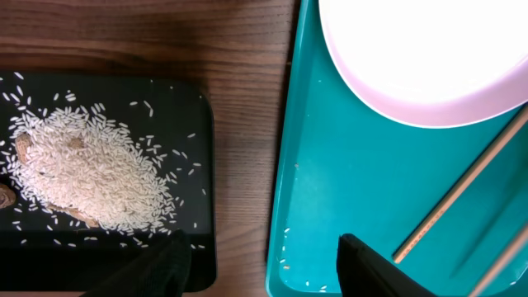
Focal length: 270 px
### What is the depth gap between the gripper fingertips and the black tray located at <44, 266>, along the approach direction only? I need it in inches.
It's 3.9 inches.

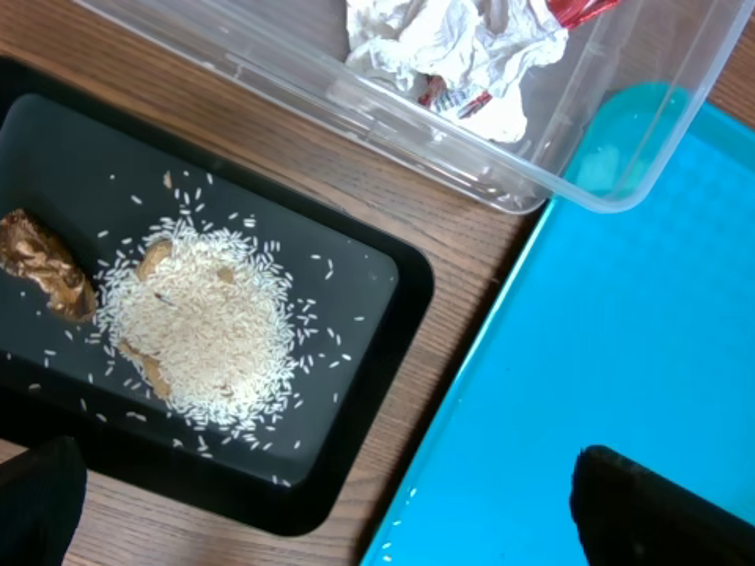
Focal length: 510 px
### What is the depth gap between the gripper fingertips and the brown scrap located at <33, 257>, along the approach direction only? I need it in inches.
It's 7.1 inches.

